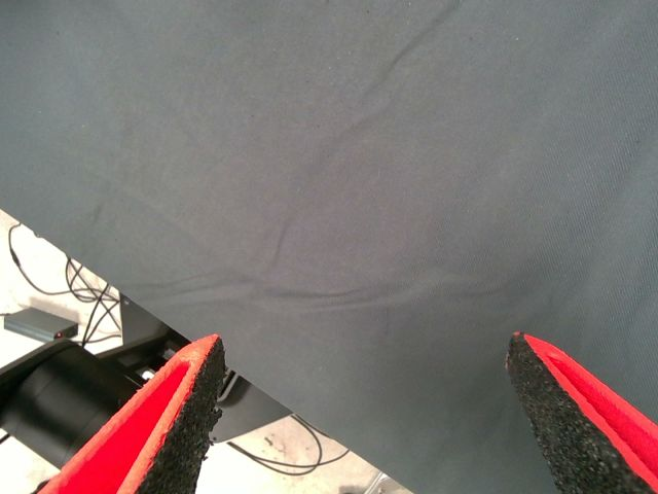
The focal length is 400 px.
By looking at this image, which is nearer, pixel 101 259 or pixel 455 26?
pixel 455 26

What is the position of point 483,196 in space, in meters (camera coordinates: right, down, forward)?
(0.079, -0.030, 0.206)

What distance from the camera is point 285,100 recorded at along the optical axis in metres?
0.22

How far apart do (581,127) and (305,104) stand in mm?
139

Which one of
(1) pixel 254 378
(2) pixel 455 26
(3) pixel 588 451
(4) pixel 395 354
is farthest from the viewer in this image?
(1) pixel 254 378

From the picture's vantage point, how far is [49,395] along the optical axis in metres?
0.46

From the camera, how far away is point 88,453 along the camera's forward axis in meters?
0.06

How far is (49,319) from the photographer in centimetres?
137.3

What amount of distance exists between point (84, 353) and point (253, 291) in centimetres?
41.6

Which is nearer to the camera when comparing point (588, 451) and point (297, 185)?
point (588, 451)

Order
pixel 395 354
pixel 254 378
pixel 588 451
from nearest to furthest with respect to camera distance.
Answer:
pixel 588 451, pixel 395 354, pixel 254 378

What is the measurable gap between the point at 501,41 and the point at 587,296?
0.14 metres

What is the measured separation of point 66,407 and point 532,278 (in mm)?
517

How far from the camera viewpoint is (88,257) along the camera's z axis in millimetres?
261

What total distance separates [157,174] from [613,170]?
0.25 meters

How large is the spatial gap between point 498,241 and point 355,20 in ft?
0.45

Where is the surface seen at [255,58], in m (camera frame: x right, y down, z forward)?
(-0.042, -0.107, 0.216)

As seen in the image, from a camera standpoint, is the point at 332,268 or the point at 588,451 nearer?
the point at 588,451

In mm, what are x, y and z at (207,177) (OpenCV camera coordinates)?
(-74, -46, 235)

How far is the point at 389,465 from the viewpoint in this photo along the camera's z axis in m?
0.25

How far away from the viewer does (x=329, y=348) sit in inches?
9.46

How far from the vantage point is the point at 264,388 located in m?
0.26

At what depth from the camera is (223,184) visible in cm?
23.4
